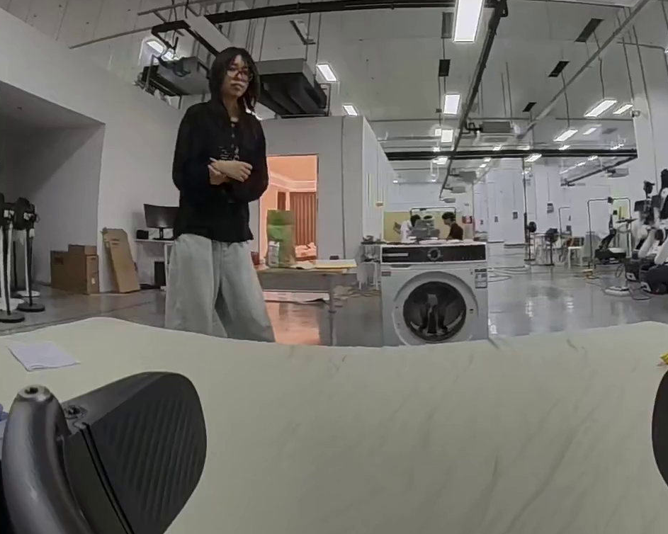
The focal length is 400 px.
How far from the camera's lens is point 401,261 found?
86.32 inches

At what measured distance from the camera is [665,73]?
4922 millimetres

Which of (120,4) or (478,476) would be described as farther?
(120,4)

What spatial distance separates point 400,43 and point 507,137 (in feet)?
10.533

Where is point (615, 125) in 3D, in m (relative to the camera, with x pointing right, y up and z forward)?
(6.380, 3.052, 7.164)

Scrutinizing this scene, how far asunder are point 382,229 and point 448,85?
450.4 centimetres

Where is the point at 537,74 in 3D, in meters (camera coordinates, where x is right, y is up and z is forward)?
(4.859, 4.619, 8.062)

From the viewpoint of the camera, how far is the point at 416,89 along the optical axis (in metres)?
9.148

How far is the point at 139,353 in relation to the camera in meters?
1.066

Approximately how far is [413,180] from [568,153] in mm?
3491

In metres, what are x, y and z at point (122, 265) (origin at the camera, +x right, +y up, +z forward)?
(-3.065, -0.124, 5.474)

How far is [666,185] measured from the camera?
368.2 cm

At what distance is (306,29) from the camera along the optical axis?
756.3 centimetres

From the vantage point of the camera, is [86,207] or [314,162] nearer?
[86,207]

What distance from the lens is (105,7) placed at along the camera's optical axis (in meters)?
6.411

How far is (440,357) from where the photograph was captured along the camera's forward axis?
1.061 meters

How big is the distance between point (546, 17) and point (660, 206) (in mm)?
4959

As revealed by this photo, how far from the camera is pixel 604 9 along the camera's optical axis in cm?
540.7

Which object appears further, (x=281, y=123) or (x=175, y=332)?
(x=281, y=123)

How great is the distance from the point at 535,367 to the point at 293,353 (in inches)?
25.93

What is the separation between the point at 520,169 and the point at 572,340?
781.4cm

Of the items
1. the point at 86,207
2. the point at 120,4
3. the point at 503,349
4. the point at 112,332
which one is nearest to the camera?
the point at 503,349

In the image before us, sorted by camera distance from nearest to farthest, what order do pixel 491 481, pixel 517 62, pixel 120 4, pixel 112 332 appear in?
pixel 491 481
pixel 112 332
pixel 120 4
pixel 517 62
